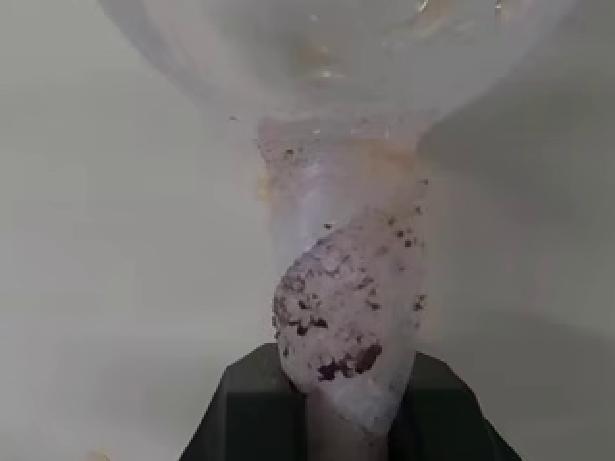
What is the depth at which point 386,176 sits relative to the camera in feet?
0.251

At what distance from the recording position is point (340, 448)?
7.3 cm

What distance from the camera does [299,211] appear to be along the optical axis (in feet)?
0.245

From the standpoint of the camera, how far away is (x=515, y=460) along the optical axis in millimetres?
71

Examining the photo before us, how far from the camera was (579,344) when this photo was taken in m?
0.110

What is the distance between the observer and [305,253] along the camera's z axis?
73 millimetres

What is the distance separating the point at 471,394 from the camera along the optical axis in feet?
0.254

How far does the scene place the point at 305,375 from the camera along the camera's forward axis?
0.241 ft

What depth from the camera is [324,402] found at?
0.239 feet
